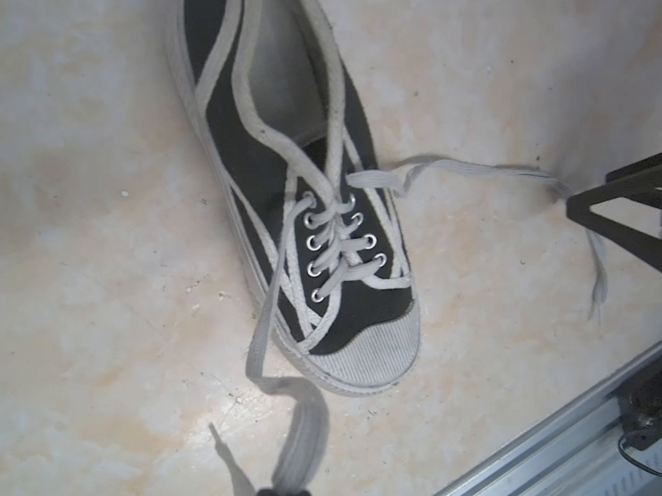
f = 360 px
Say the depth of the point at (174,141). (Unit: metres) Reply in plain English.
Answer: The point at (174,141) is at a depth of 0.207 metres.
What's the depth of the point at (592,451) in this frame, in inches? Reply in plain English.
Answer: Looking through the camera, the point at (592,451) is about 14.5 inches away.
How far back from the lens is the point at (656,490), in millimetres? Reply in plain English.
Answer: The point at (656,490) sits 412 millimetres from the camera.
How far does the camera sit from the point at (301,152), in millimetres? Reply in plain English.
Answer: In this image, the depth of the point at (301,152) is roughly 165 millimetres.
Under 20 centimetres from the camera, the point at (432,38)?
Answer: nope
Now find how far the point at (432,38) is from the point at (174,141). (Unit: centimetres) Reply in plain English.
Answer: In the real scene, the point at (174,141) and the point at (432,38) are separated by 18.0 centimetres, point to point.
